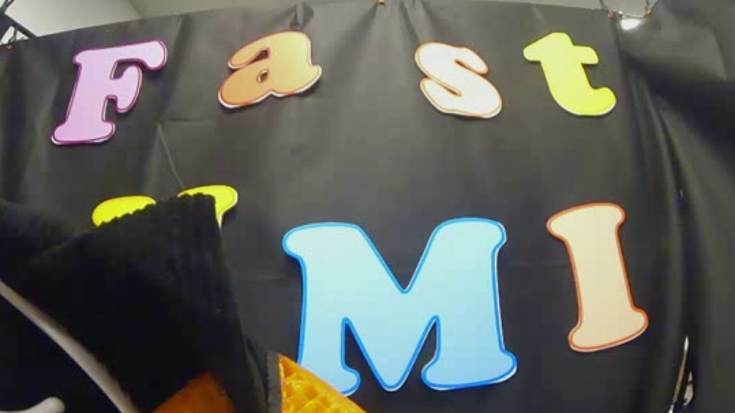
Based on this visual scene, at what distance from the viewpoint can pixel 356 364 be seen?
65.6cm

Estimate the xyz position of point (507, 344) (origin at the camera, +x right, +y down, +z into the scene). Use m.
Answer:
(0.243, 0.257, 0.671)

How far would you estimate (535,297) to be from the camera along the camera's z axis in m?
0.704

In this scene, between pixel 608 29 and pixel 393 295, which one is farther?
pixel 608 29

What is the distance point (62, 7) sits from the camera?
1.622m

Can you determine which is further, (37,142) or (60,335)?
(37,142)

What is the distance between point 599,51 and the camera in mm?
968

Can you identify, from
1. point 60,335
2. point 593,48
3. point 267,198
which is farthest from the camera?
point 593,48

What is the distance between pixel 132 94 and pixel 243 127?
304 mm

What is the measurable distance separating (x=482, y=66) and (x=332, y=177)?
45.5 centimetres

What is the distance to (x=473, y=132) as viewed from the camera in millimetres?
838

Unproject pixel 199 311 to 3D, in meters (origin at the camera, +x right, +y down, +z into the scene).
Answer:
(-0.042, 0.032, 0.105)

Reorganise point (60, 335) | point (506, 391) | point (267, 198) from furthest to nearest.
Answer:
point (267, 198)
point (506, 391)
point (60, 335)

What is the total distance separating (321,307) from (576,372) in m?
0.472

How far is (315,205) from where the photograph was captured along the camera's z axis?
772 mm

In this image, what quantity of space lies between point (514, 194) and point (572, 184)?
5.21 inches

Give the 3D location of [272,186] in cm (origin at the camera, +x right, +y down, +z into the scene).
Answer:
(-17.5, -4.2, 78.7)

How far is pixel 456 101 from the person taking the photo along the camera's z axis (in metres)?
0.868

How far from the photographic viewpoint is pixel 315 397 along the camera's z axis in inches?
4.45

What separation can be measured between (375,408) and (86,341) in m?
0.600

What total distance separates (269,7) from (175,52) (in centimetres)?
27.9

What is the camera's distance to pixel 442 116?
85.3 cm

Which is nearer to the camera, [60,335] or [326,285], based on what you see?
[60,335]
